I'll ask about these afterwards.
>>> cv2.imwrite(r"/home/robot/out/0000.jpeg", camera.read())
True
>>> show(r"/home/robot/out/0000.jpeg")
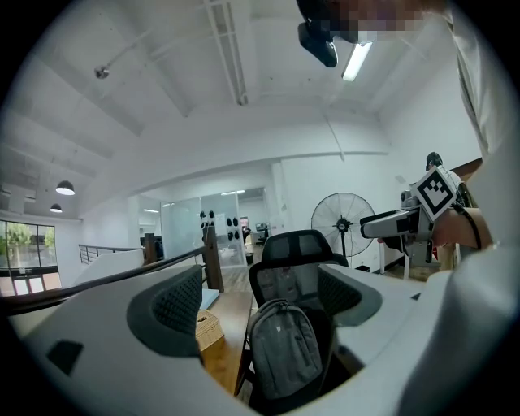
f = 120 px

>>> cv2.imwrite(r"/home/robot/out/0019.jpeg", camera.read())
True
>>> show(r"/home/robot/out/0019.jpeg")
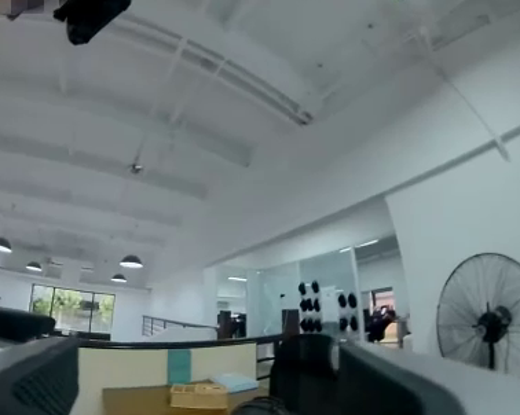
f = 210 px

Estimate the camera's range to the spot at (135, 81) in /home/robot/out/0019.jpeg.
about 1.99 m
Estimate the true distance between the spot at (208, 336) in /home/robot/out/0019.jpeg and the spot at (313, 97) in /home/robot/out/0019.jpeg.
about 3.68 m
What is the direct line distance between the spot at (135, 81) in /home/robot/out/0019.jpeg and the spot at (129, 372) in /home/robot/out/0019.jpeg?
about 2.88 m
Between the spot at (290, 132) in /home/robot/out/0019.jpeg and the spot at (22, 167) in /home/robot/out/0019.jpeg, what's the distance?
about 4.88 m
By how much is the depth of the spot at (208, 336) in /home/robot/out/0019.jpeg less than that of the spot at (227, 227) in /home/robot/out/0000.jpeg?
0.73 m
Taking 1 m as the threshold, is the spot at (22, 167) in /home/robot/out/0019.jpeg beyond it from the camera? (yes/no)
yes
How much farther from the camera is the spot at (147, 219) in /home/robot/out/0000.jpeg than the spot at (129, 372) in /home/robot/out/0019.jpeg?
2.45 m
